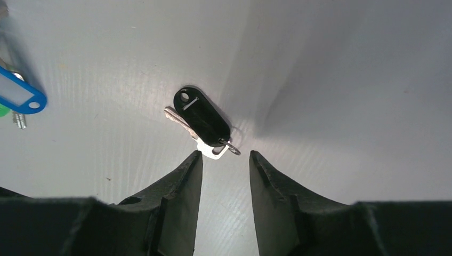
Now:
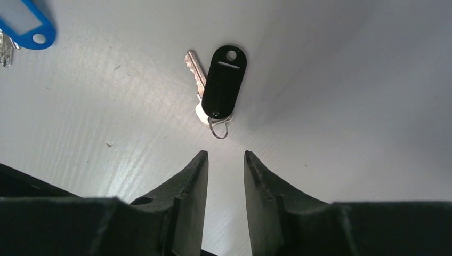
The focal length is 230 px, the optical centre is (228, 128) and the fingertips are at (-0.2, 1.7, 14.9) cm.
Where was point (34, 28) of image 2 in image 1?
[29, 98]
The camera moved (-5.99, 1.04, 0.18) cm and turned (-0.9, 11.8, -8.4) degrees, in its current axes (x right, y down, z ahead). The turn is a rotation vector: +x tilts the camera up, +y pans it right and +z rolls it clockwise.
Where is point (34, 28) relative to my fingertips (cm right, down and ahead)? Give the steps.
Same point in image 1: (29, 98)
Lens distortion: small
Corrected for the turn = (29, 98) rotated by (0.9, -11.8, 8.4) degrees = (-65, 47)
Parallax in x = -65 - 34 = -99 px
Pixels from centre = -65 - 228 = -293 px
Depth = (focal length * move right - pixels from centre * move ahead) / parallax = (230 * (-5.99) - (-293) * 0.18) / (-99) = (-1377.7 - (-52.74)) / (-99) = -1324.96 / (-99) = 13.4 cm
Right of the camera = (x - centre x) * depth / focal length = (34 - 228) * 13.4 / 230 = -11.3 cm
Down from the camera = (y - centre y) * depth / focal length = (28 - 128) * 13.4 / 230 = -5.8 cm
From the fingertips = (right, down, depth) - fingertips = (-11.3, -5.8, 13.4) - (-0.2, 1.7, 14.9) = (-11.1, -7.5, -1.5) cm
Is that point where the fingertips would close? no
